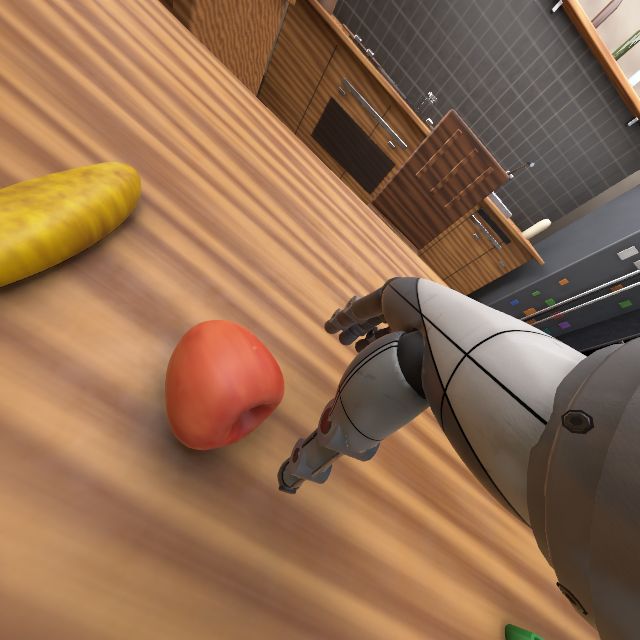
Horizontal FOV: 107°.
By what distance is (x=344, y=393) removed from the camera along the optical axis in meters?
0.10

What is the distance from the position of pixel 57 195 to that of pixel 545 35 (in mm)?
3524

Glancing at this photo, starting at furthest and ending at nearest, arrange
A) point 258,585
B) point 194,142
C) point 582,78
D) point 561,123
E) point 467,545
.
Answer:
point 561,123, point 582,78, point 194,142, point 467,545, point 258,585

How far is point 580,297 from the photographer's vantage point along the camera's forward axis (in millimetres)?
2435

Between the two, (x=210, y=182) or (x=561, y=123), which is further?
(x=561, y=123)

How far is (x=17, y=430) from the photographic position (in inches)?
5.84

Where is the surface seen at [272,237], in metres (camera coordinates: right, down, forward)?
(-0.077, -0.134, 0.380)

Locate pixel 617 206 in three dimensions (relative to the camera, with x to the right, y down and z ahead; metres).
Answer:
(2.917, -1.113, 2.297)

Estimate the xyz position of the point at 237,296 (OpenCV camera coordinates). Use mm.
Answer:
(-102, -29, 288)

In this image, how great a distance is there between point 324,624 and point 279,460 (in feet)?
0.40

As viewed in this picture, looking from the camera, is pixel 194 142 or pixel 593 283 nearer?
pixel 194 142

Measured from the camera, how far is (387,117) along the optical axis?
7.155 feet

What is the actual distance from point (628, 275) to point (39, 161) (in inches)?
144.34

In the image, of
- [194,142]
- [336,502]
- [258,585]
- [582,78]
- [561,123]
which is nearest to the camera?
[258,585]

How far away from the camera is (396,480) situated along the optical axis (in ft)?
0.95

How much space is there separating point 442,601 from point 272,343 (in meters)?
0.33

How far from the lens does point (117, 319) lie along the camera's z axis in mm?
207

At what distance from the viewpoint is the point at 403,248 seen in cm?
69.4

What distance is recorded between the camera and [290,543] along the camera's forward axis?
20.0 centimetres

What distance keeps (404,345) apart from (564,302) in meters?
3.50

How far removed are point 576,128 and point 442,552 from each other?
359.7cm

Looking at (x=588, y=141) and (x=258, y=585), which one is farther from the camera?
(x=588, y=141)

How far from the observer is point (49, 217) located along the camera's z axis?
6.96 inches
